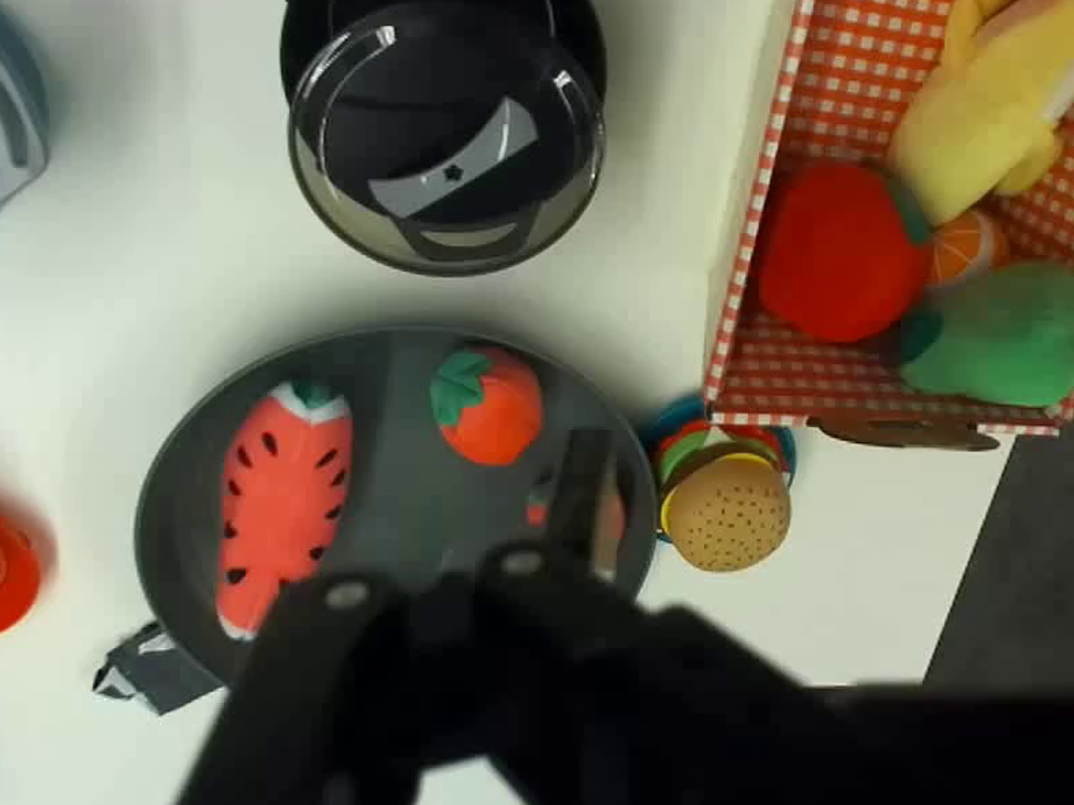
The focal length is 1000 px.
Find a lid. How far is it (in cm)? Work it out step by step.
Position in the image: (448, 111)
Opposite edges: (291, 128), (601, 148)
Size in the image = sqrt((601 - 291)**2 + (148 - 128)**2) = 311 px
Actual size ~ 10.9 cm
Distance from the camera = focal length * actual size / size in the image = 1000 * 10.9 / 311 = 35.0 cm
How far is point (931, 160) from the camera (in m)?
0.455
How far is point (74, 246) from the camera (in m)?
0.433
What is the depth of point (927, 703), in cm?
9.5
